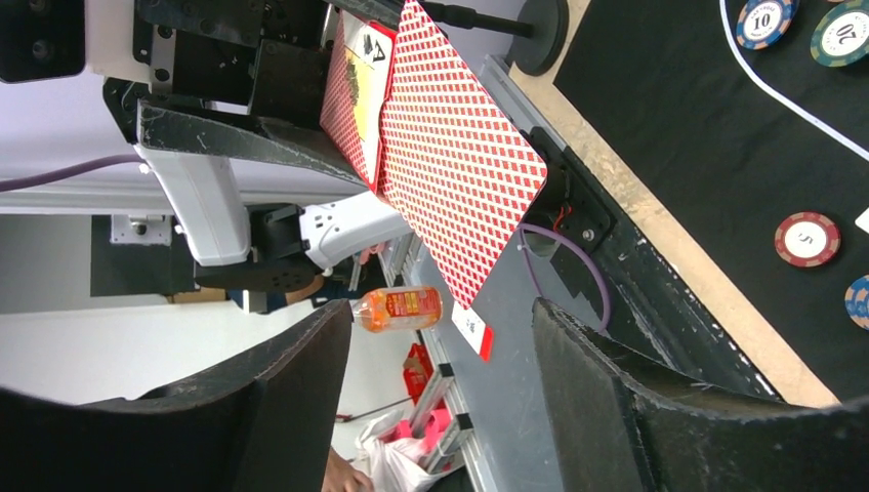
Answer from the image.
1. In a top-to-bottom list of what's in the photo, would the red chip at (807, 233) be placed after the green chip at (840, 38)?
yes
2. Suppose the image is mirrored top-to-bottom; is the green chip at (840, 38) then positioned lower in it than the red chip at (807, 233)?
yes
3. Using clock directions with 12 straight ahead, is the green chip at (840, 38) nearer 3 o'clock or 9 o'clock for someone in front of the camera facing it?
9 o'clock
